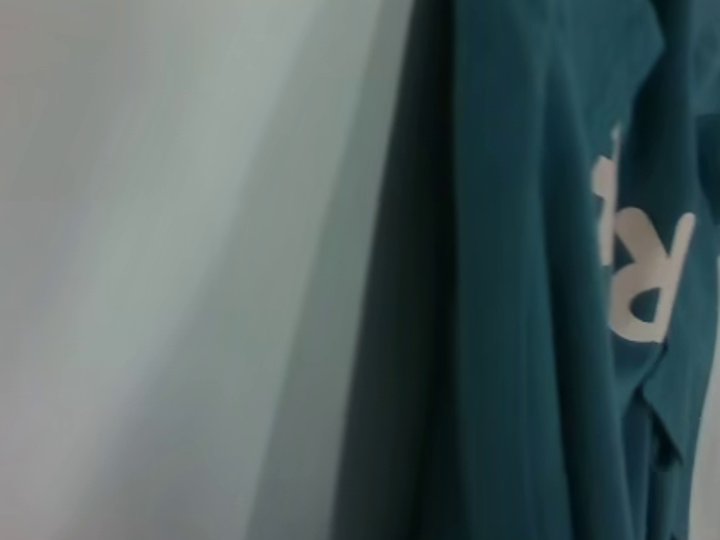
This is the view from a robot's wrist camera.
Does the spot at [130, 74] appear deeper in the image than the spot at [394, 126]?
no
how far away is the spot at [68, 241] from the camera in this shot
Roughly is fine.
about 14cm
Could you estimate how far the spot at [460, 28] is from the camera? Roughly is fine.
about 23cm
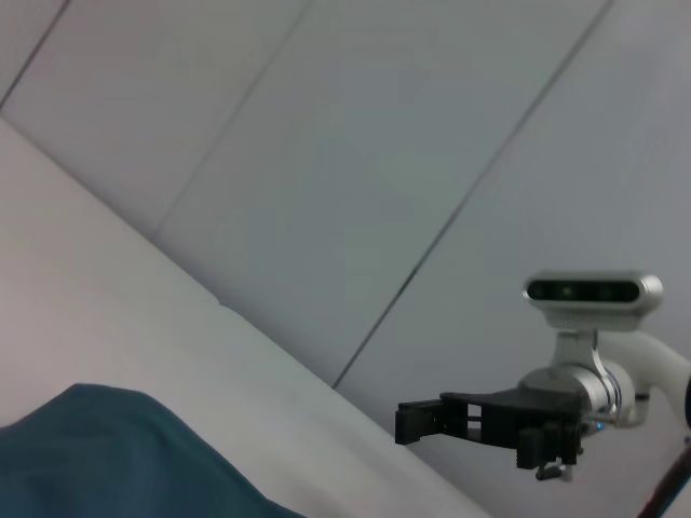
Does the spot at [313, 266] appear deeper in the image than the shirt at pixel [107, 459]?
yes
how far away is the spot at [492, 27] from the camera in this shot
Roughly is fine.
about 92cm
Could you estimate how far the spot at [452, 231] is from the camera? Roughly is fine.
about 91cm
